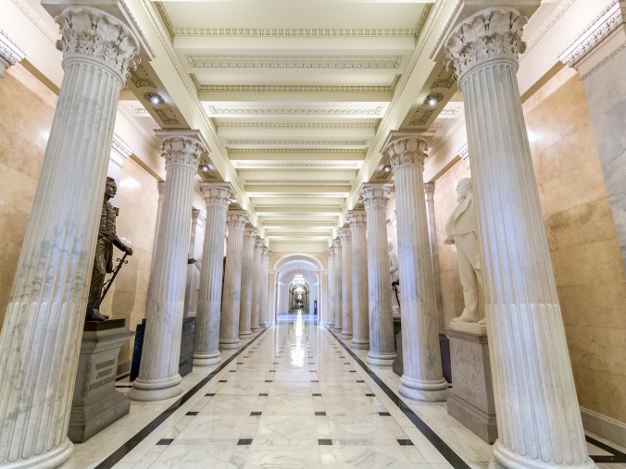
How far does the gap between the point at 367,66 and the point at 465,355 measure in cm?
466

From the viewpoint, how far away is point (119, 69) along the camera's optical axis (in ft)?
10.6

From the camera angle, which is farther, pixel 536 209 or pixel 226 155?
pixel 226 155

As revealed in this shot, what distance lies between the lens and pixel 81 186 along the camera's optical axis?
267cm

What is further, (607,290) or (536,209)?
(607,290)

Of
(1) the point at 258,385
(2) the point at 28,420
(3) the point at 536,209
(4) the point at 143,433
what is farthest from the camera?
(1) the point at 258,385

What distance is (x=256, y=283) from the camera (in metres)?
13.9

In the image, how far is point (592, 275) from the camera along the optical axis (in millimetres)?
3867

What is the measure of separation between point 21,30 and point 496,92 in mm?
5410

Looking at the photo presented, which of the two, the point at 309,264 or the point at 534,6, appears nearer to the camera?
the point at 534,6

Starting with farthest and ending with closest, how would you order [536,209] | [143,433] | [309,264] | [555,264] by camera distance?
[309,264] > [555,264] > [143,433] > [536,209]

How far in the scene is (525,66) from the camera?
4.69 metres

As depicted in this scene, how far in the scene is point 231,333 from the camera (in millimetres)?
9426

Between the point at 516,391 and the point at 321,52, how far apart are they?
4951mm

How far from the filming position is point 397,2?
4.25 meters

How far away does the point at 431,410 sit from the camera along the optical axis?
4.45 metres

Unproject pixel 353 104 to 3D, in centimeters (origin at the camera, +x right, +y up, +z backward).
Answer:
(74, 257, -638)

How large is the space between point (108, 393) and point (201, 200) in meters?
7.72

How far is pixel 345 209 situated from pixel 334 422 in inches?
355

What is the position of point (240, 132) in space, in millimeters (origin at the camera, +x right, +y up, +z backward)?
(-1779, 2405, -7460)

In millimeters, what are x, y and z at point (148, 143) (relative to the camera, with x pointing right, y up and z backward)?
(-3831, 2083, -7096)

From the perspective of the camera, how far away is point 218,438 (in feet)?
10.9

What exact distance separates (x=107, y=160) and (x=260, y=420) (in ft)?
11.2
